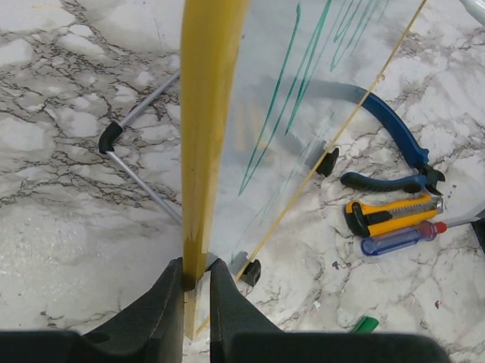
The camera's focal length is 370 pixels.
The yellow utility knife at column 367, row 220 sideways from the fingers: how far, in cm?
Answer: 16.0 centimeters right
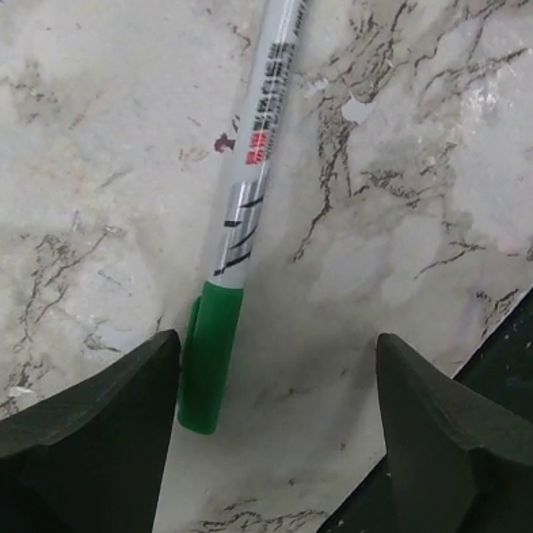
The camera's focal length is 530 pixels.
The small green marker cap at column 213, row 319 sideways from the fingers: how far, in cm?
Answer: 1.8 centimeters left
